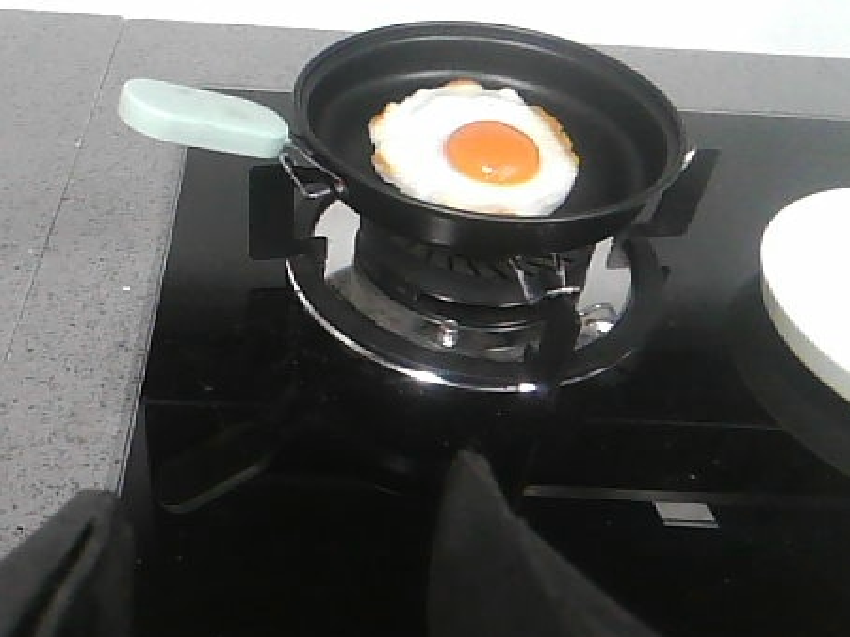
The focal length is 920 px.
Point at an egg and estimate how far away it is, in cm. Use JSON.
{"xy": [464, 146], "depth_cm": 39.5}
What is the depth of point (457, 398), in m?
0.392
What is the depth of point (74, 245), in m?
0.465
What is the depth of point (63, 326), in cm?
42.1
